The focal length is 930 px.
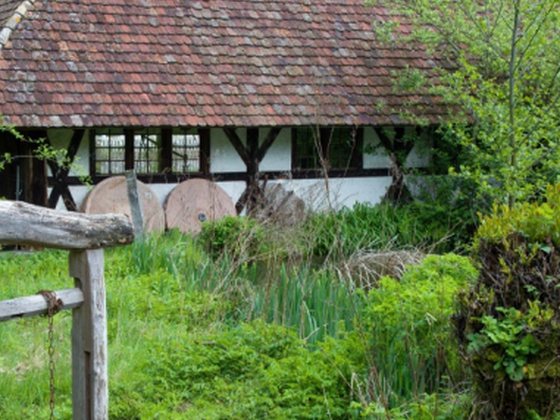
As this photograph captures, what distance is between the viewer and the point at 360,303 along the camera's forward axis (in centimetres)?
808

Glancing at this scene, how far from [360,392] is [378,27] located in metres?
10.1

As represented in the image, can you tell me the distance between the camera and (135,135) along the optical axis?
13.6 meters

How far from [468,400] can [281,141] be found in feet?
32.0

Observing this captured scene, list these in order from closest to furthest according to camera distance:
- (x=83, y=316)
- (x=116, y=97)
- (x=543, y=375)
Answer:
(x=543, y=375) → (x=83, y=316) → (x=116, y=97)

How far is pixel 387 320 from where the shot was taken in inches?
256

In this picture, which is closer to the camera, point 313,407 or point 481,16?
point 313,407

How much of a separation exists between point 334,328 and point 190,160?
669cm

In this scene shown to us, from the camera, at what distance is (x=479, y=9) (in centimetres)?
1449

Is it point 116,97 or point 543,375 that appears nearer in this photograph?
point 543,375

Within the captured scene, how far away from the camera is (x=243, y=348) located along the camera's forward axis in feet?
24.6

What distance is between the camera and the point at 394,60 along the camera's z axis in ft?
51.0

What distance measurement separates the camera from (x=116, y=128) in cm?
1339

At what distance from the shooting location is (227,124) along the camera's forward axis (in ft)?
43.2

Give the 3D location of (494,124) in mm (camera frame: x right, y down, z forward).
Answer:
(2698, -1085, 12043)

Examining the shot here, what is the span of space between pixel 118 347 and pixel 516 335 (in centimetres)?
379

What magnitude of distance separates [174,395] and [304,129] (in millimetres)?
8723

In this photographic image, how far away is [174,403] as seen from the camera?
21.9 feet

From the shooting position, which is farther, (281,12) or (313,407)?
(281,12)

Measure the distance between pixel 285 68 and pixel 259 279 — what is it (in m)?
5.42

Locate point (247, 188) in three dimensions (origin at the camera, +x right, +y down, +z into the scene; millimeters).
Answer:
(-505, -328, 14323)

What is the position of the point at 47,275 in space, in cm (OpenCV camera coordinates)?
(-254, 72, 998)

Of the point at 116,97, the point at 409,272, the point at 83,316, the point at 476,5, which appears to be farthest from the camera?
the point at 476,5
